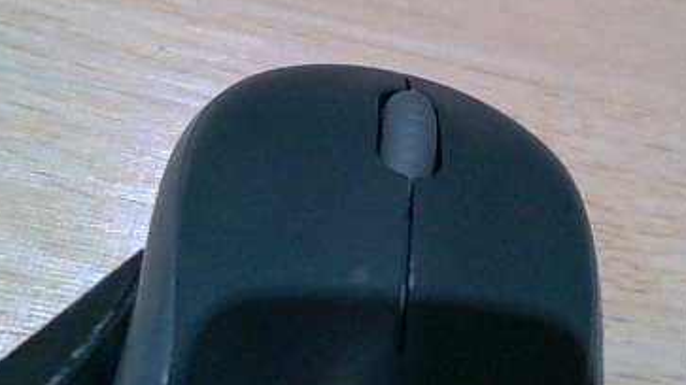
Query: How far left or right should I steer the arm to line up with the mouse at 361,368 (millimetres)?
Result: It comes to 11 mm to the left.
